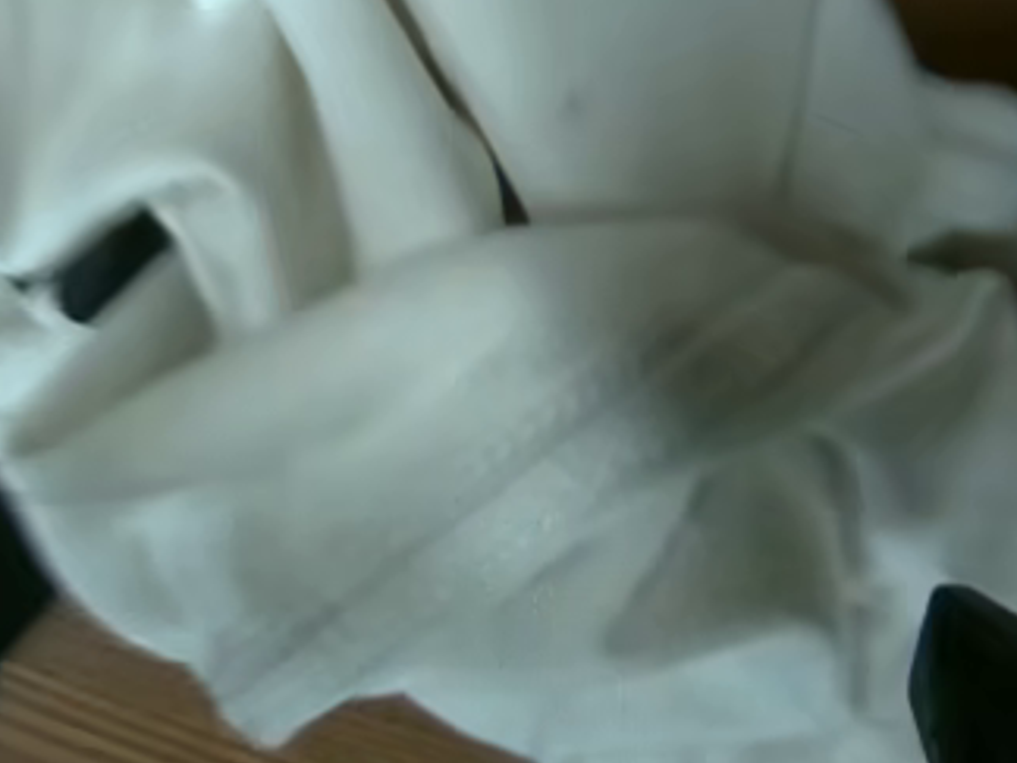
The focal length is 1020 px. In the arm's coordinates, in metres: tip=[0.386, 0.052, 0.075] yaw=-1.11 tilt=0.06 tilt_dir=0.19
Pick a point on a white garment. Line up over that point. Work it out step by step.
White garment: pixel (488, 431)
Where the gripper would land: (446, 423)
Gap right in the image ≈ 0.005 m
Gap up in the image ≈ 0.000 m
Image right, in the arm's axes = (cos(yaw), sin(yaw)) = (cos(-1.11), sin(-1.11)) = (0.445, -0.896)
Image up, in the arm's axes = (-sin(yaw), cos(yaw)) = (0.896, 0.445)
Move = gap right × image right + gap up × image up = 0.005 × (0.445, -0.896) + 0.000 × (0.896, 0.445) = (0.002, -0.004) m
Goal = tip + move = (0.386, 0.052) + (0.002, -0.004) = (0.388, 0.048) m
Length of the move = √(0.002² + (-0.004)²) = 0.004 m
Lined up before the move (within 0.02 m)? 0.004 < 0.02, so yes
